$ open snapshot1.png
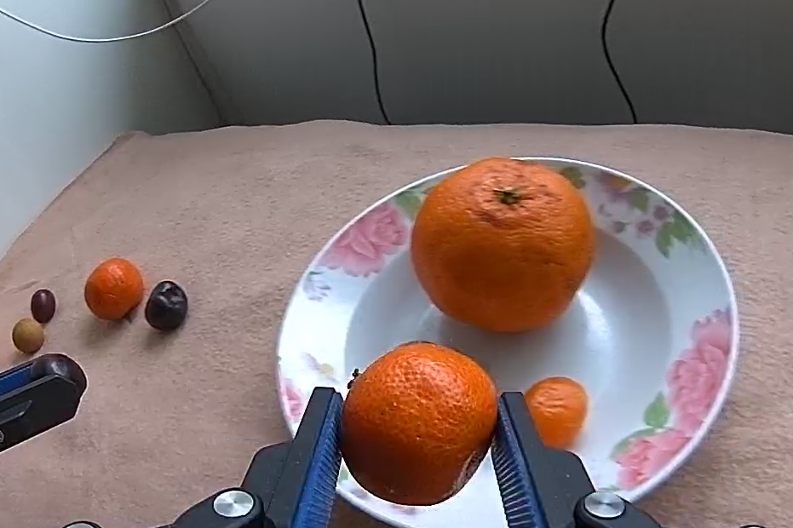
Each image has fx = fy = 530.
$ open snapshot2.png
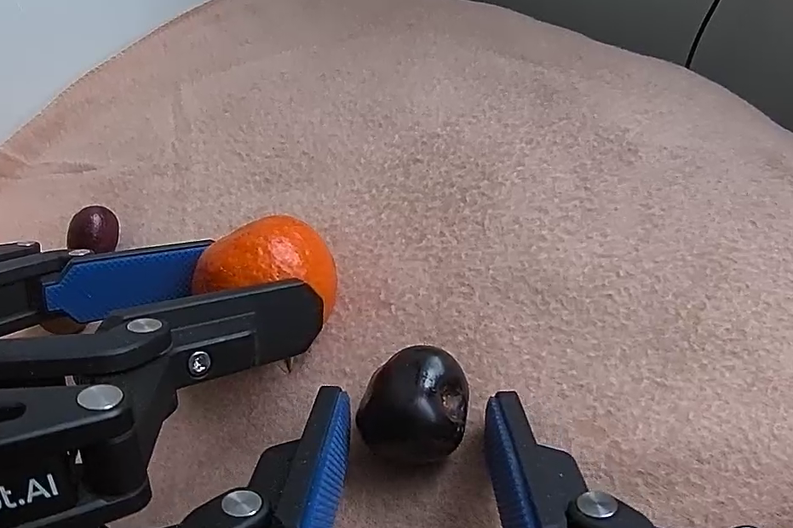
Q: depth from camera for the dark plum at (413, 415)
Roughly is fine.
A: About 11 centimeters.
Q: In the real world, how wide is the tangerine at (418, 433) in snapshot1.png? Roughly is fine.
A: Roughly 3 centimeters.
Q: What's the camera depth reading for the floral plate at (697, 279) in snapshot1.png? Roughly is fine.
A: Looks like 18 centimeters.
